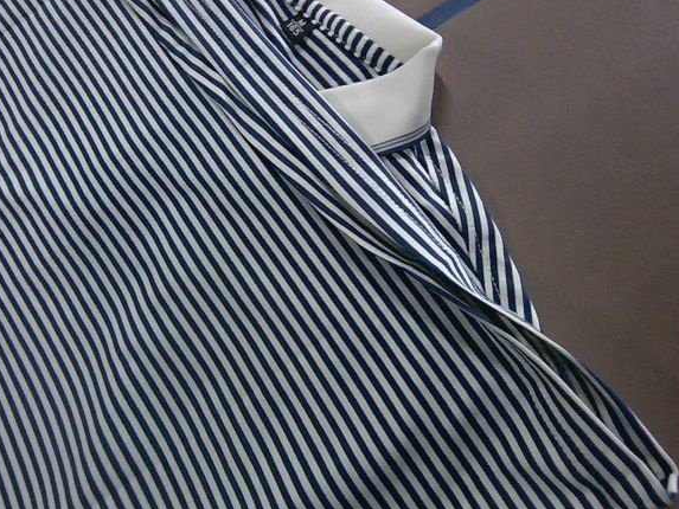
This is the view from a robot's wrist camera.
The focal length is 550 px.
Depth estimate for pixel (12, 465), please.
0.265m
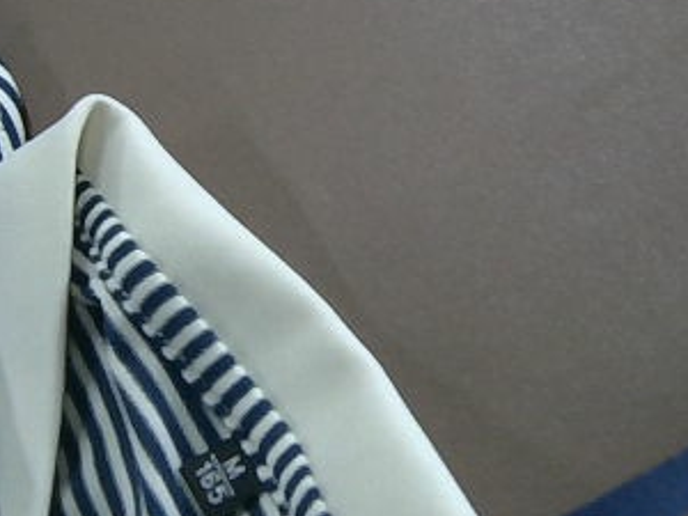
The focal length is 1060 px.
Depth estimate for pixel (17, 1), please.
0.294m
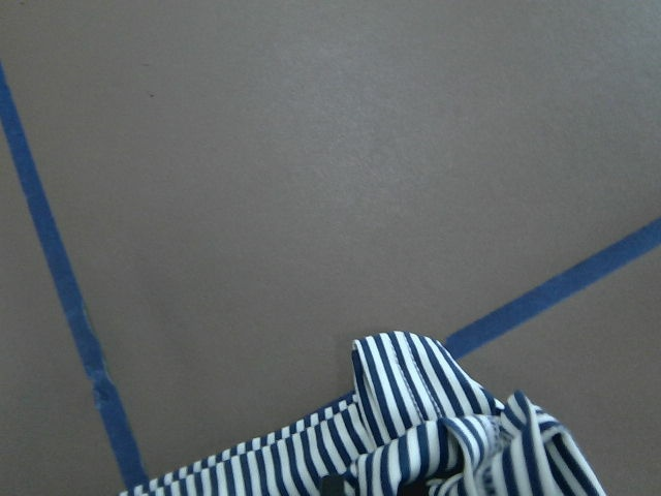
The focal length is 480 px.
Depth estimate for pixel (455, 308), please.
0.204m
